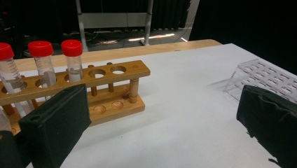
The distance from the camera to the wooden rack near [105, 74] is 20.9 centimeters.
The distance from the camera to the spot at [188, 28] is 273.5 centimeters.
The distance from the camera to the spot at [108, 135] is 23.0 centimeters.
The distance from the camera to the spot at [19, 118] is 21.8 centimeters.
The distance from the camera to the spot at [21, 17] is 151.1 centimeters.
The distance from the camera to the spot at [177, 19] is 245.2 centimeters.
